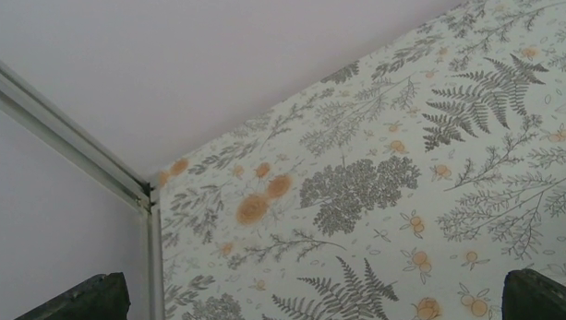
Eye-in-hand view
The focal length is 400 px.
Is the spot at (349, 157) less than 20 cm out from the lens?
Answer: No.
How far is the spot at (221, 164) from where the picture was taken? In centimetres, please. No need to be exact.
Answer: Maybe 53 cm.
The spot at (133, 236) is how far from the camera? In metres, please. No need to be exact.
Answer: Depth: 0.56 m.
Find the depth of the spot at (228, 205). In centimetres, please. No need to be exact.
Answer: Roughly 48 cm.
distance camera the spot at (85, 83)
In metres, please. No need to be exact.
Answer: Looks like 0.49 m.
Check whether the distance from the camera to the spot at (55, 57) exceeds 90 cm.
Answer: No.
